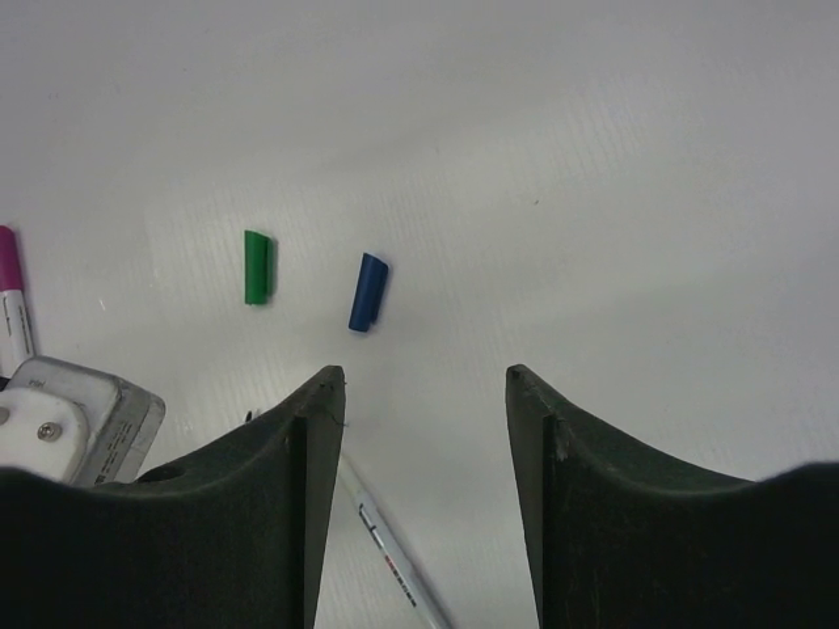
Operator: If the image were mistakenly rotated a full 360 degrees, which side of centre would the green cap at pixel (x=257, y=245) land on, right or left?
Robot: left
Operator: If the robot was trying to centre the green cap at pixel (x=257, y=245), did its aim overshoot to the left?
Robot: no
